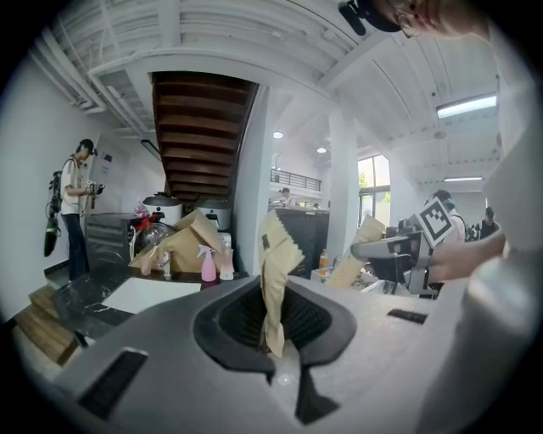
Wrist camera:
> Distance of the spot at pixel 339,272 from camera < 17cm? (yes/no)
No.
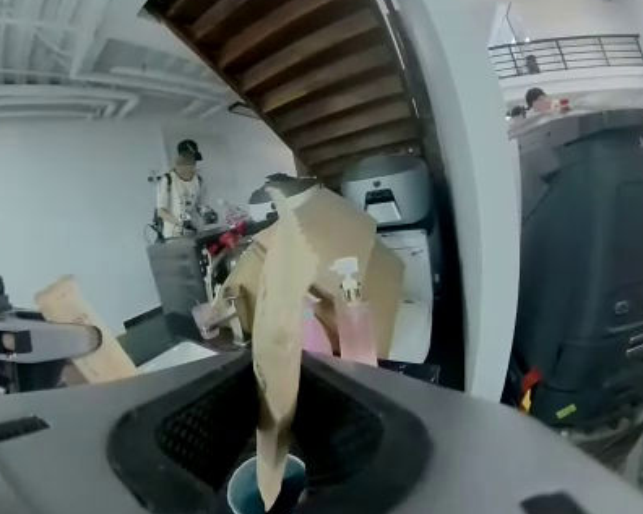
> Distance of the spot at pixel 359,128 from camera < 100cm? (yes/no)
No.
